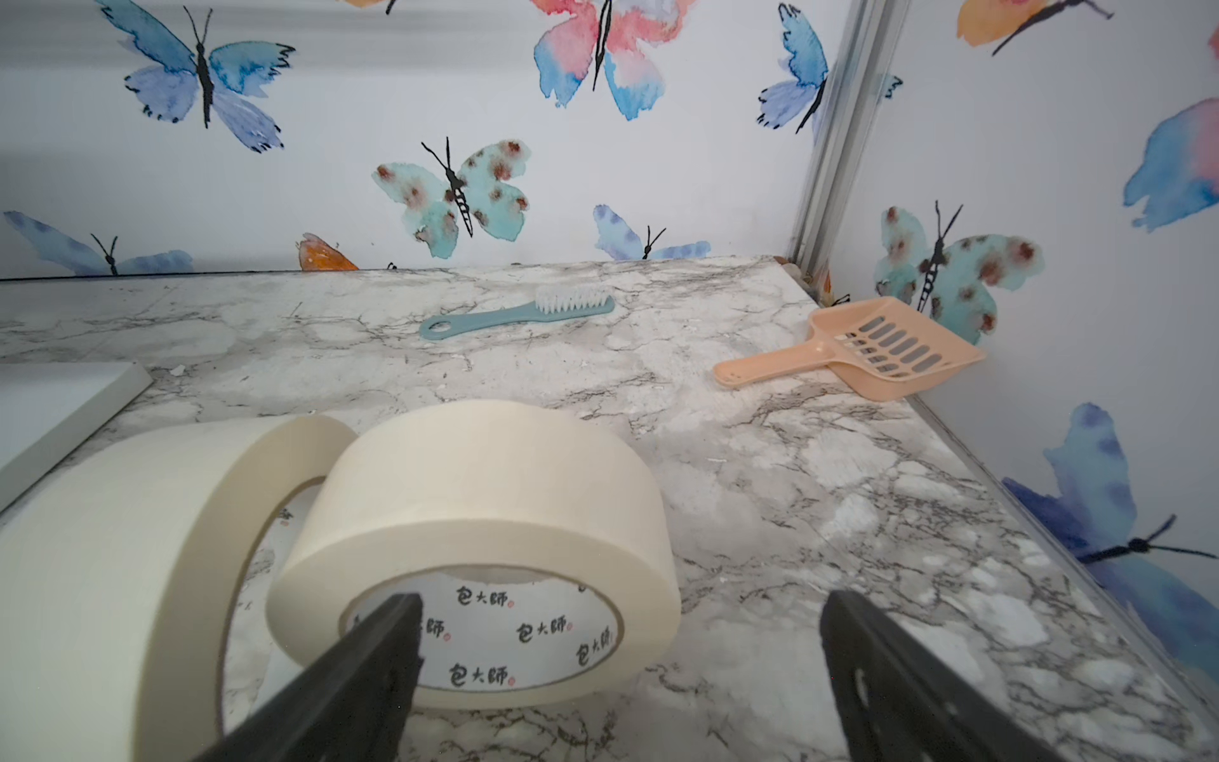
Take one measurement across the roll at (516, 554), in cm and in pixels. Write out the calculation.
True size: about 8.8 cm
Edge pixels: (289, 554), (671, 554)
Apparent size = 671 - 289 = 382 px
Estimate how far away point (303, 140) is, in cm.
39.5
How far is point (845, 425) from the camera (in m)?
0.280
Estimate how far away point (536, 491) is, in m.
0.095
